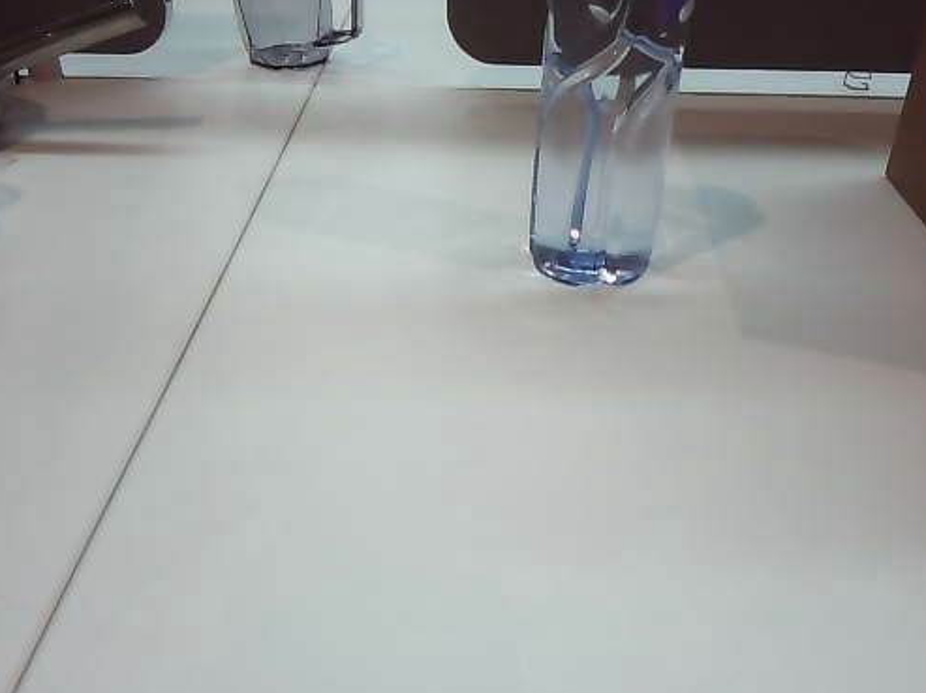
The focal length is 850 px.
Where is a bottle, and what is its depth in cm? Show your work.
Location: (618, 15)
Edges: (539, 117), (669, 127)
Size in the image = sqrt((669 - 539)^2 + (127 - 117)^2) = 130 px
Actual size ≈ 5.8 cm
Distance = focal length * actual size / size in the image = 850 * 5.8 / 130 = 37.9 cm
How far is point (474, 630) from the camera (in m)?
0.258
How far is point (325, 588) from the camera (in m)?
0.270
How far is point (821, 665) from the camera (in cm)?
25.1
